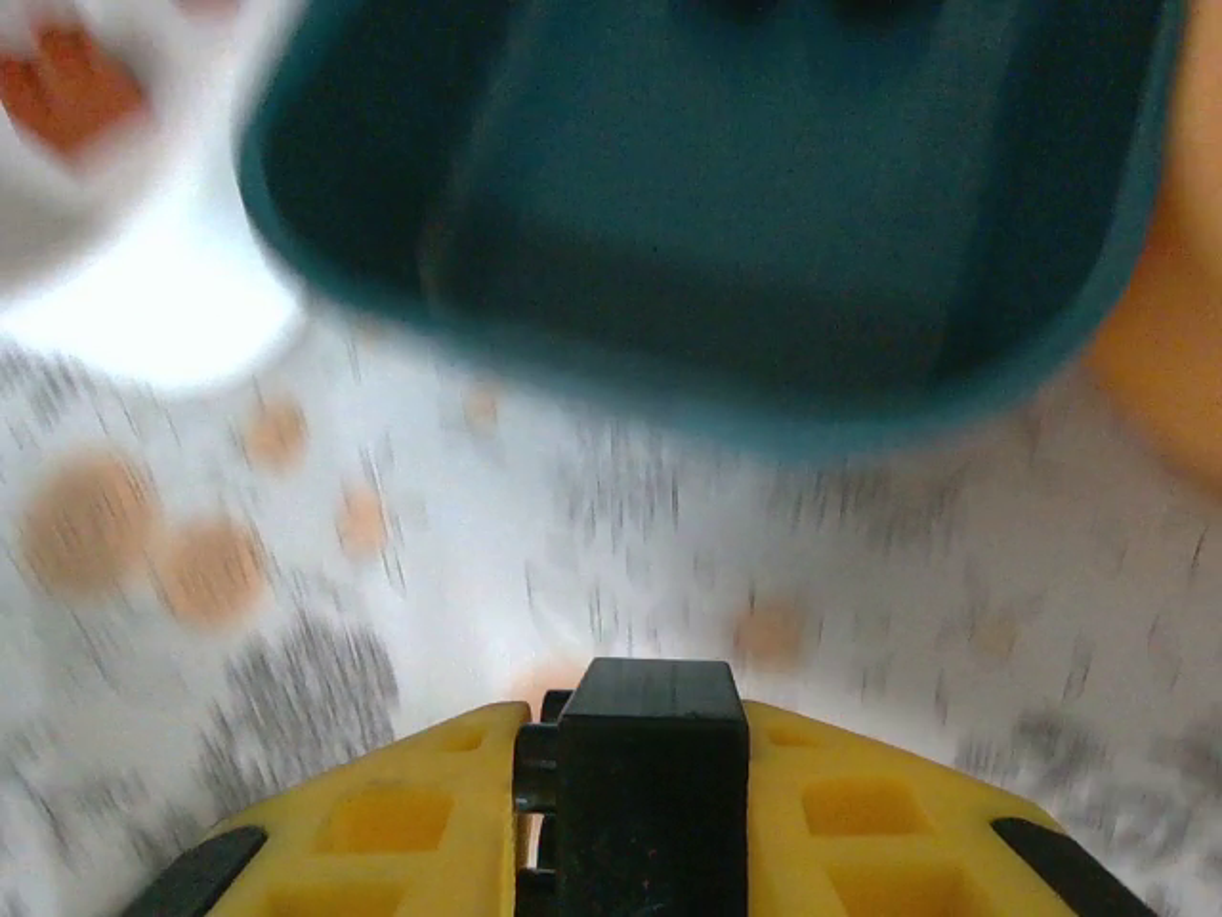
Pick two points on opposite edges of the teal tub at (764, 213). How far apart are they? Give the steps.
Actual span ~ 15.0 cm
Edges: (256, 230), (1146, 230)
Span in the image = 1146 - 256 = 890 px
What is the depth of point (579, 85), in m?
0.21
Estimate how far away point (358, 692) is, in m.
0.18
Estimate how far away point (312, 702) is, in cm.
18.0
